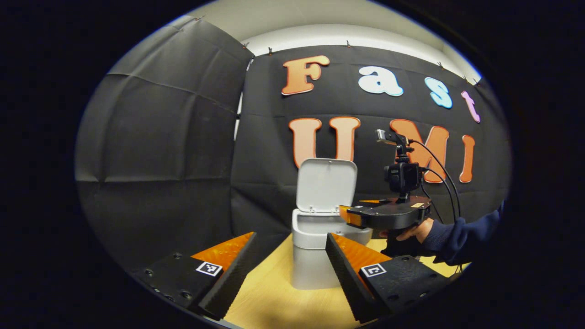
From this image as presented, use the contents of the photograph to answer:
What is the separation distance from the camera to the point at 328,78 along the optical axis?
26.00 inches

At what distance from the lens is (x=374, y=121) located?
1.917 feet

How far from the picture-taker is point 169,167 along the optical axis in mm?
417

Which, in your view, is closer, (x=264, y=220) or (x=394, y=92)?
(x=394, y=92)

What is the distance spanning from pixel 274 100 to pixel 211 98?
1.201 ft

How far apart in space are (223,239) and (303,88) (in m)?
1.074

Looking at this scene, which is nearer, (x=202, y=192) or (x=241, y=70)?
(x=202, y=192)

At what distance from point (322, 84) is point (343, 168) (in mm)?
554

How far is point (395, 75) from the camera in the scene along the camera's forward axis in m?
0.508

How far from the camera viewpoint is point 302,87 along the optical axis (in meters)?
0.716

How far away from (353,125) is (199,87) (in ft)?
2.468

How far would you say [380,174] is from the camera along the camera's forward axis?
1.952 ft

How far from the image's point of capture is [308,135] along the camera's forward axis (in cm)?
70.9

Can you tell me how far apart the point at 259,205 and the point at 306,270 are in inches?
20.79

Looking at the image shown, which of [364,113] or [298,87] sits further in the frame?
[298,87]

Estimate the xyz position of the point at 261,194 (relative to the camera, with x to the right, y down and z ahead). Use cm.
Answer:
(-17.0, 17.2, 77.7)

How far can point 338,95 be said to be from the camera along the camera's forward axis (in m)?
0.650

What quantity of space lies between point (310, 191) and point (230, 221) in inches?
21.91

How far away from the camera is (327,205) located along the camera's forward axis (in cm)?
50.9

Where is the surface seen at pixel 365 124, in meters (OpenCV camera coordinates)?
(0.348, -0.227, 0.602)

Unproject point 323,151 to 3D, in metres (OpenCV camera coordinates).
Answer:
(0.154, -0.087, 0.692)
